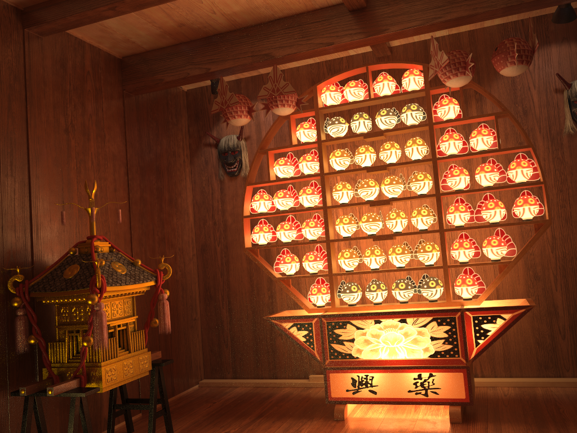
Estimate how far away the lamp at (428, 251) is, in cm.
309.5
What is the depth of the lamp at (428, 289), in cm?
308.1
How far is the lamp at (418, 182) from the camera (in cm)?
313.0
